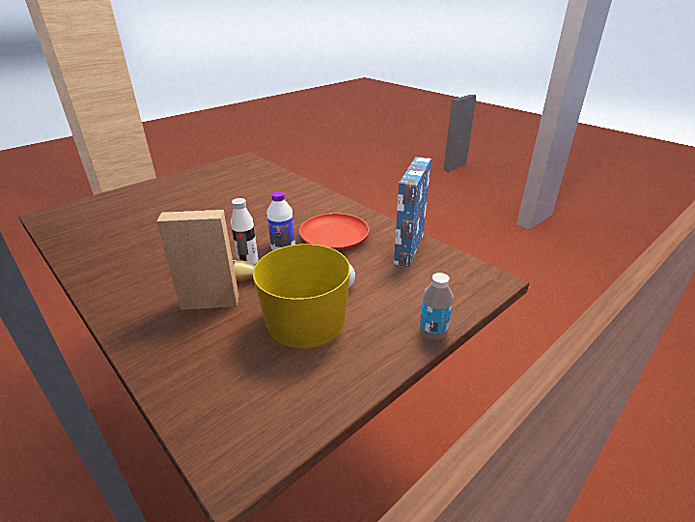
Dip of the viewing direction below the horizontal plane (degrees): 33
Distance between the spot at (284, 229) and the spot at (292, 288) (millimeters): 194
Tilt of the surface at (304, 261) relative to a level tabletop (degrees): 85
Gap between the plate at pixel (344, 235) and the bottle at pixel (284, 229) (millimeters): 16
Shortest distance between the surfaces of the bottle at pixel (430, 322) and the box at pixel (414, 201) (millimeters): 189
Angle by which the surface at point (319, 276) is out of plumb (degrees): 6
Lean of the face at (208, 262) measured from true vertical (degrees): 0
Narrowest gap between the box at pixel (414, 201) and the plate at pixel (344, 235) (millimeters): 89
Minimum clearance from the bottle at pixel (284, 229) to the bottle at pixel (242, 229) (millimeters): 46
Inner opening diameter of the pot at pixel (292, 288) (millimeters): 174
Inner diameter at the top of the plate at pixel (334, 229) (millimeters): 173
